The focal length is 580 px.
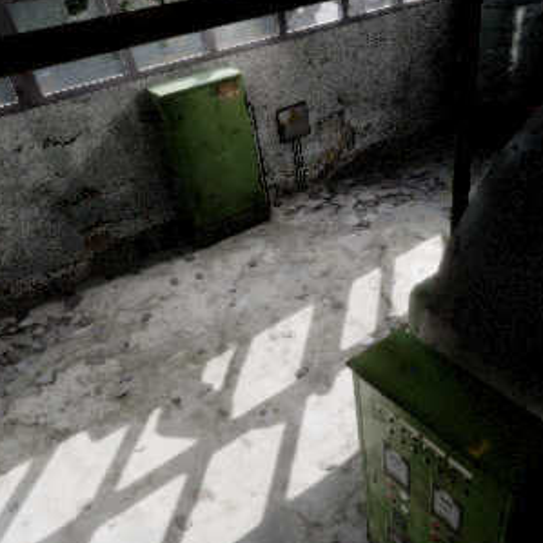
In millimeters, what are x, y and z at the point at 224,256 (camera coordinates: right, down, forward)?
(-687, -193, 9694)

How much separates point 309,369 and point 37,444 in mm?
3187

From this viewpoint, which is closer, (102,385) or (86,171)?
(102,385)

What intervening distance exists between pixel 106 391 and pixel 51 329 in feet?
5.65

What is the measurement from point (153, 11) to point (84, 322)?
22.1ft

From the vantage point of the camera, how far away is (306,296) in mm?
8465

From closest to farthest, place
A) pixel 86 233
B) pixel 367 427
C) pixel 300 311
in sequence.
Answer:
pixel 367 427 → pixel 300 311 → pixel 86 233

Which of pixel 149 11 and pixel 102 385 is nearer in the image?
pixel 149 11

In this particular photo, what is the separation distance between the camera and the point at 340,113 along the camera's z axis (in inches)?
437

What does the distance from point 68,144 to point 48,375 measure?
3.16 metres

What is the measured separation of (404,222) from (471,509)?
7093 mm

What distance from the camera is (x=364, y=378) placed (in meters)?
3.54

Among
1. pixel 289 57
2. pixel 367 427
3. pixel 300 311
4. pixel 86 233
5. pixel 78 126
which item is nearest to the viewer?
pixel 367 427

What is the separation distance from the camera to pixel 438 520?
11.7 ft

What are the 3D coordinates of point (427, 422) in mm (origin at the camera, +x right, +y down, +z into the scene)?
(897, 865, 3155)

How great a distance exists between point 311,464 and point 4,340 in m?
4.75

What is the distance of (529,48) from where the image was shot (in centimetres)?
1069

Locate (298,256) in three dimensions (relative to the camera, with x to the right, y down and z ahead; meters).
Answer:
(0.49, -0.20, 9.38)

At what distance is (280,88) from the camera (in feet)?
33.5

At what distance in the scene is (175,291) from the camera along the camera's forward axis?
908 centimetres

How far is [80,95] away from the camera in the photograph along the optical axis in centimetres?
863

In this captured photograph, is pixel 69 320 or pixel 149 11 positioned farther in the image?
pixel 69 320

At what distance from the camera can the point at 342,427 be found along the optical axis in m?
6.34
